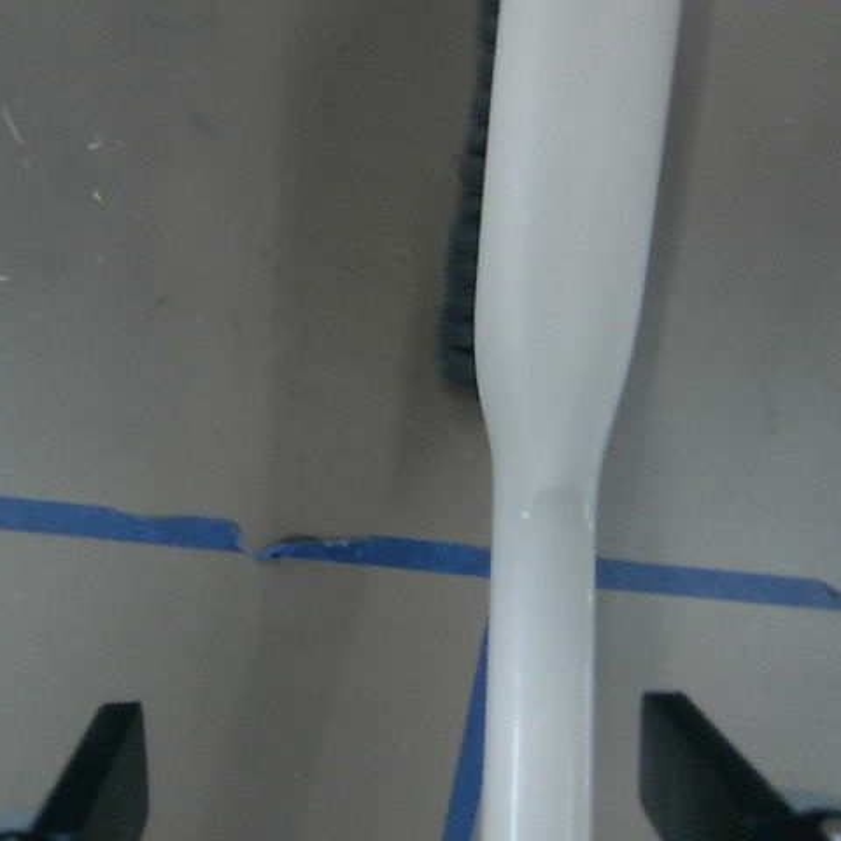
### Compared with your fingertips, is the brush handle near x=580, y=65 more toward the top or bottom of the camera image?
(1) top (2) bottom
(1)

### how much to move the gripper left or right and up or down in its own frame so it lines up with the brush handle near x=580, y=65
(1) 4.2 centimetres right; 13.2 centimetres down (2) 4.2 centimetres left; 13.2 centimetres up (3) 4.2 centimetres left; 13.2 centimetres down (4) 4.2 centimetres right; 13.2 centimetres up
(4)

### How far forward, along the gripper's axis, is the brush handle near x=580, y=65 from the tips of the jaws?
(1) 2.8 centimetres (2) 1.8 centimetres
(1)

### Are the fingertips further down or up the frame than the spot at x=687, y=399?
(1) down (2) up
(1)

